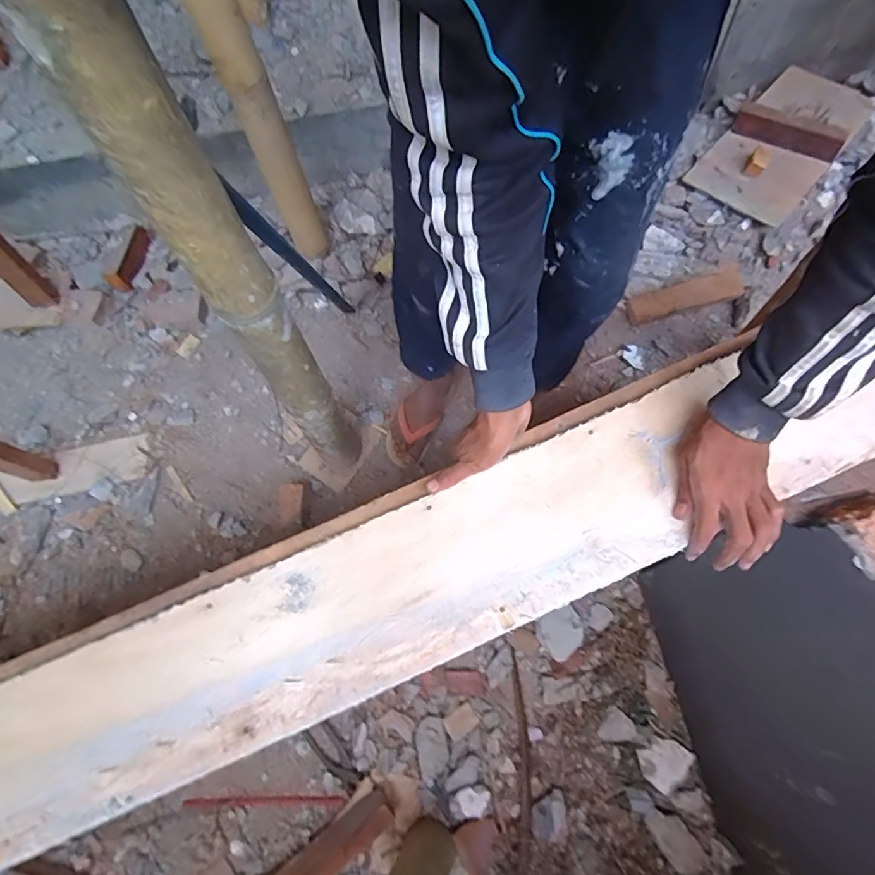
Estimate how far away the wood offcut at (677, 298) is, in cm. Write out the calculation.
Opposite edges: (627, 316), (742, 278)
Actual span ≈ 27.4 cm
Span in pixels = √((742 - 627)² + (316 - 278)²) = 121 px
Focal length ≈ 510 px
Depth = focal length · actual span / span in pixels = 510 · 27.4 / 121 = 115.5 cm
